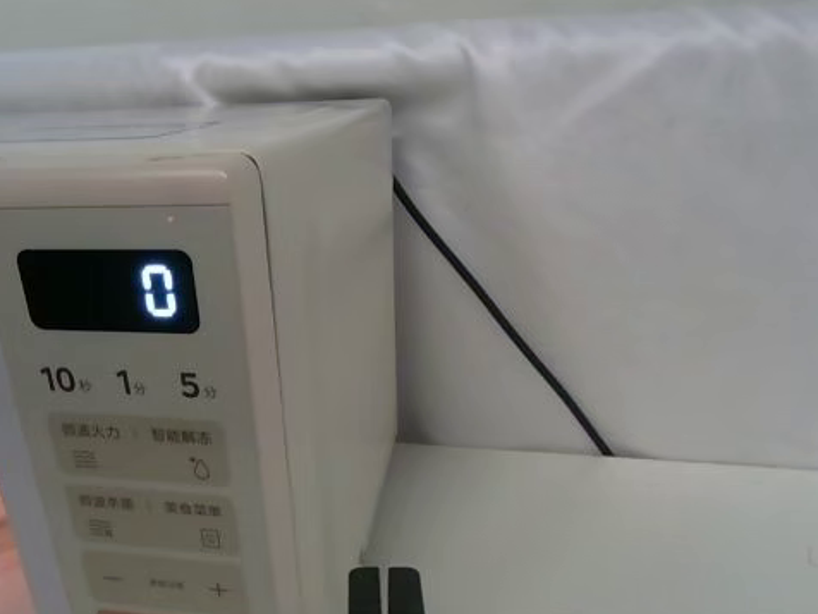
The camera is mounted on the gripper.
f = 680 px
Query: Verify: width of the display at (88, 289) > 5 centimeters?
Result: No
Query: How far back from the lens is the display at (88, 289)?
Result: 187 millimeters or so.
